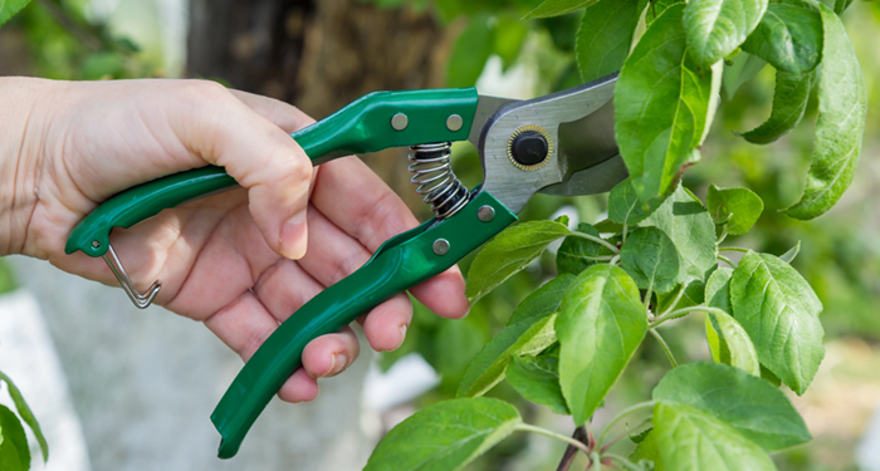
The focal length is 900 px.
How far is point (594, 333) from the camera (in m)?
0.212
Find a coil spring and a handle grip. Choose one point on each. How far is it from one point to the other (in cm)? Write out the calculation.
Coil spring: at (436, 178), depth ≈ 29.4 cm
Handle grip: at (313, 141), depth ≈ 28.0 cm
Offset in the image plane ≈ 4.0 cm
Depth offset = 29.4 - 28.0 = 1.4 cm
Straight-line distance = sqrt(offset in the image plane^2 + depth offset^2) = sqrt(4.0^2 + 1.4^2) = 4.2 cm
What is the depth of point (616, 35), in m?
0.265
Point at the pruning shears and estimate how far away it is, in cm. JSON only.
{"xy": [420, 251], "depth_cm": 29.3}
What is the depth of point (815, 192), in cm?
22.2
